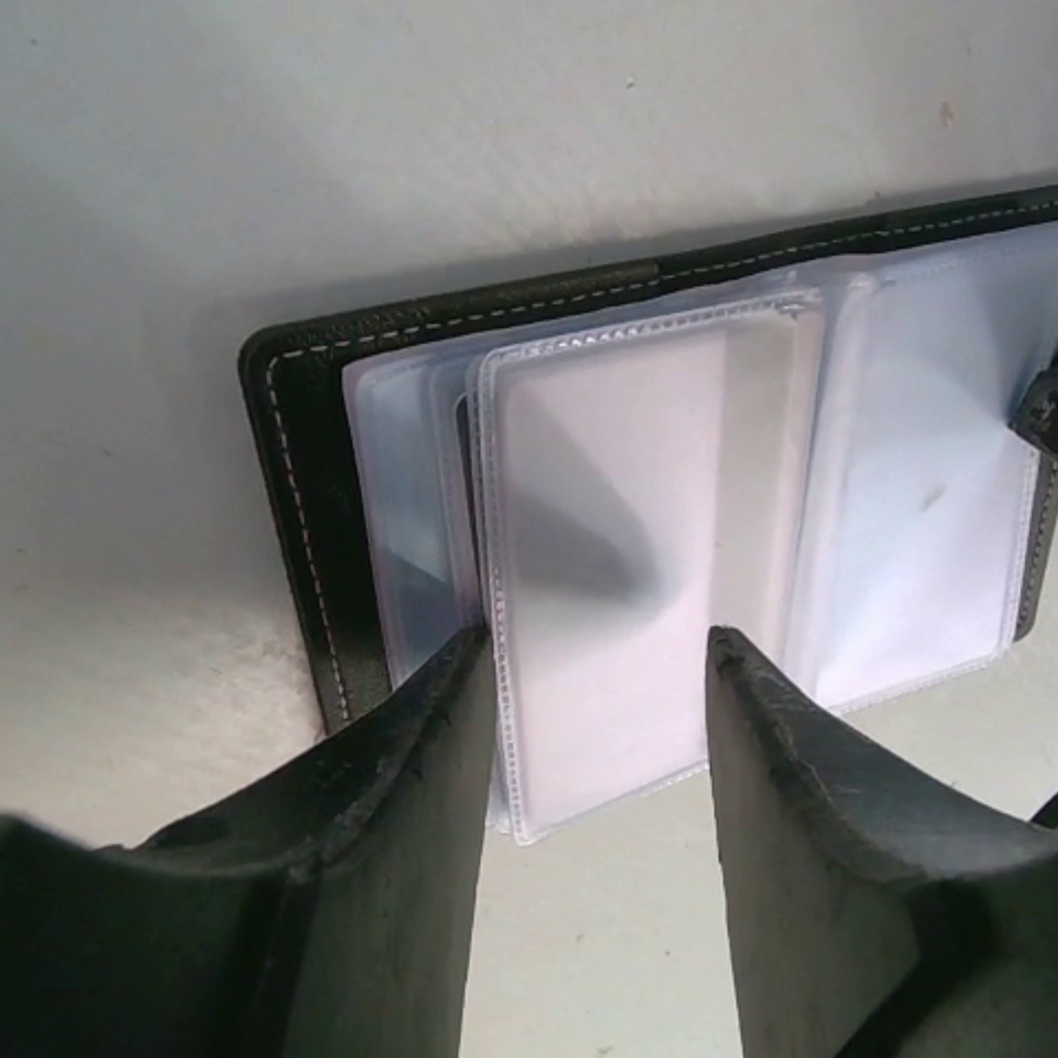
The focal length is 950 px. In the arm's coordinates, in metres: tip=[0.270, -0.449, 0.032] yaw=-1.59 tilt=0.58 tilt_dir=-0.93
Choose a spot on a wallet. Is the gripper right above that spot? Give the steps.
Wallet: pixel (620, 457)
Going straight down, the gripper lands at: (558, 597)
Offset right in the picture ≈ 0.012 m
Offset up in the picture ≈ 0.024 m
Picture right, in the arm's axes = (cos(yaw), sin(yaw)) = (cos(-1.59), sin(-1.59)) = (-0.019, -1.000)
Picture up, in the arm's axes = (-sin(yaw), cos(yaw)) = (1.000, -0.019)
Move = offset right * picture right + offset up * picture up = 0.012 * (-0.019, -1.000) + 0.024 * (1.000, -0.019) = (0.024, -0.012) m
Target = tip + move = (0.270, -0.449) + (0.024, -0.012) = (0.294, -0.461) m
Distance to move = sqrt(0.024^2 + (-0.012)^2) = 0.027 m
Lined up (within 0.02 m)? 0.027 >= 0.02, so no
